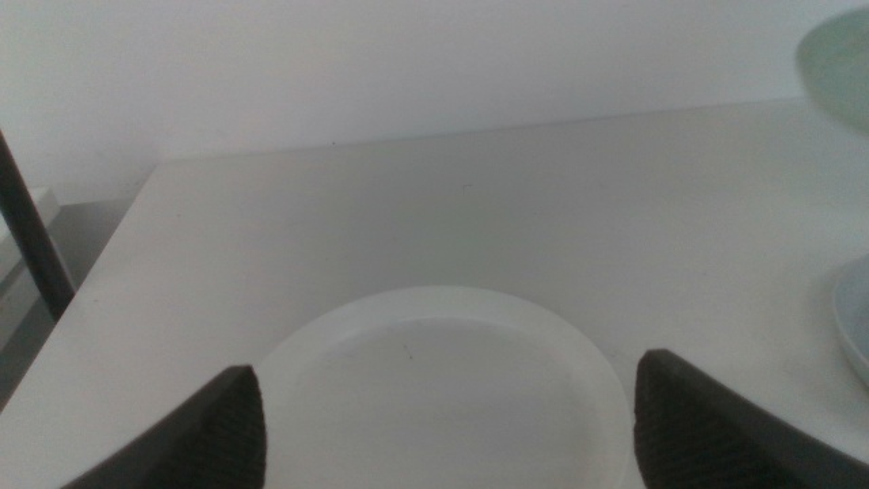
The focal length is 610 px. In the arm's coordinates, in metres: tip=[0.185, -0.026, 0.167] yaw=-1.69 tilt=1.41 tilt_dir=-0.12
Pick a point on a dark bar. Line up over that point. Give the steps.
Dark bar: pixel (25, 224)
Where the gripper would land: below the image
Gap right in the image ≈ -0.266 m
Gap up in the image ≈ 0.265 m
Image right, in the arm's axes = (cos(yaw), sin(yaw)) = (cos(-1.69), sin(-1.69)) = (-0.119, -0.993)
Image up, in the arm's axes = (-sin(yaw), cos(yaw)) = (0.993, -0.119)
Move = gap right * image right + gap up * image up = -0.266 * (-0.119, -0.993) + 0.265 * (0.993, -0.119) = (0.295, 0.233) m
New position = tip + move = (0.185, -0.026) + (0.295, 0.233) = (0.480, 0.207) m
Length of the move = sqrt(0.295^2 + 0.233^2) = 0.376 m
Already lined up (within 0.02 m)? 0.376 >= 0.02, so no
